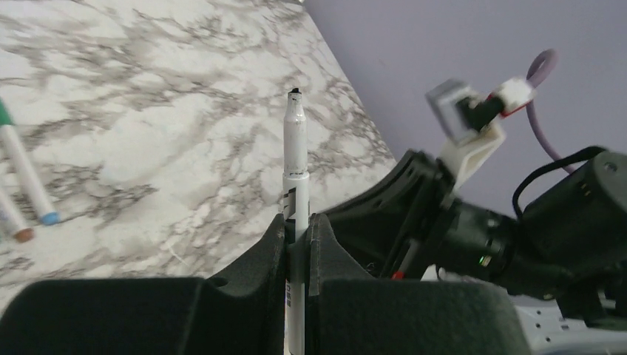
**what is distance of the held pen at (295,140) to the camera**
about 109 mm

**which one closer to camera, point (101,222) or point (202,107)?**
point (101,222)

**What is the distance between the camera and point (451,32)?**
about 669 mm

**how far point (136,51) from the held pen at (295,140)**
about 398 mm

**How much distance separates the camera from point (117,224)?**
about 307 mm

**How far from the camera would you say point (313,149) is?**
about 569 mm

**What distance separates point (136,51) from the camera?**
about 403 mm

